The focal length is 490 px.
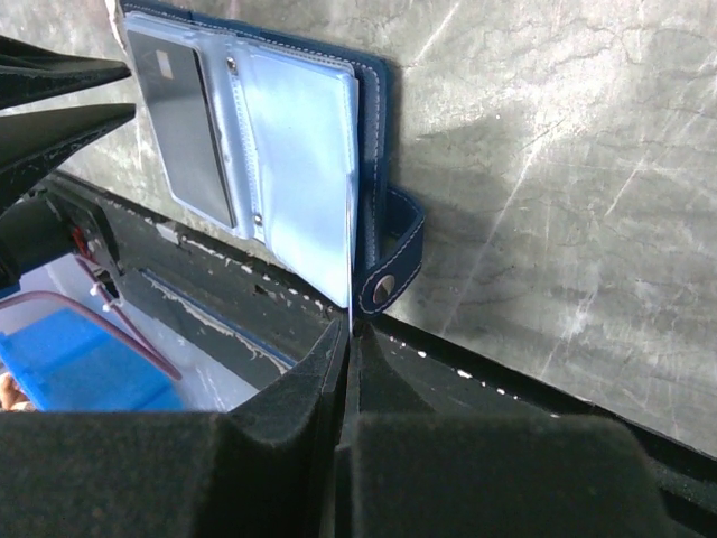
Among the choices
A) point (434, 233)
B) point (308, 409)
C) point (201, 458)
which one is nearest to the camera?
point (201, 458)

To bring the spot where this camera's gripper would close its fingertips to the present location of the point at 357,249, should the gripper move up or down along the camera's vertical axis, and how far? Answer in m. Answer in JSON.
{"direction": "up", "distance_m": 0.025}

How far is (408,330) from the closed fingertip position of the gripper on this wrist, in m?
0.06

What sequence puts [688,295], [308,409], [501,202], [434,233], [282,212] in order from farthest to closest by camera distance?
[282,212]
[434,233]
[501,202]
[688,295]
[308,409]

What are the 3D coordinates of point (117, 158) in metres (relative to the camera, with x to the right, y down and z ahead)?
(-0.167, -0.076, 0.339)

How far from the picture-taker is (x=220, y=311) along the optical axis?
1.133ft

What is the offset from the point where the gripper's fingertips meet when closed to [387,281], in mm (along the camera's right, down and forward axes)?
(11, -14, 4)

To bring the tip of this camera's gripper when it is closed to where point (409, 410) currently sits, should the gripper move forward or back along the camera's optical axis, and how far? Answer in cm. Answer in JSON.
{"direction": "back", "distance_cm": 7.2}

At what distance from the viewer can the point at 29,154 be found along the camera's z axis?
0.678 ft

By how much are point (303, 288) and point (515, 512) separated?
0.23 metres

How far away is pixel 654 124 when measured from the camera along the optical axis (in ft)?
0.34

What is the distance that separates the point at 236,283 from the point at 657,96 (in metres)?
0.25

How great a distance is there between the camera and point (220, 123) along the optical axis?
0.20 m

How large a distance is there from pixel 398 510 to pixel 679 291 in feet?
0.39

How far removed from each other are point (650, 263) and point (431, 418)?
113 mm

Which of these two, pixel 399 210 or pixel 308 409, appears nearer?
pixel 308 409

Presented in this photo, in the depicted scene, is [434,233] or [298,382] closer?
[298,382]

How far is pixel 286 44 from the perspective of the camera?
0.550 feet

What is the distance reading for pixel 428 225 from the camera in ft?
0.55

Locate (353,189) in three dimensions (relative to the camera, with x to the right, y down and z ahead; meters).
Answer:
(-0.002, -0.027, 0.166)

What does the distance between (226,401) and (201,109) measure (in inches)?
11.91

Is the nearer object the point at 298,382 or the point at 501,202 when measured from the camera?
the point at 298,382

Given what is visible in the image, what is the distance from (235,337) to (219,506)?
31.0 centimetres

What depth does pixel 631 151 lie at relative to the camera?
0.11m

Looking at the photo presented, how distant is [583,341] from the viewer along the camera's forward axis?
0.481 feet

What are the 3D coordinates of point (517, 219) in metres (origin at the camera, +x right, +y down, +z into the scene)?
(0.047, -0.015, 0.142)

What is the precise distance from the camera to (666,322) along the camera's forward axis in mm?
126
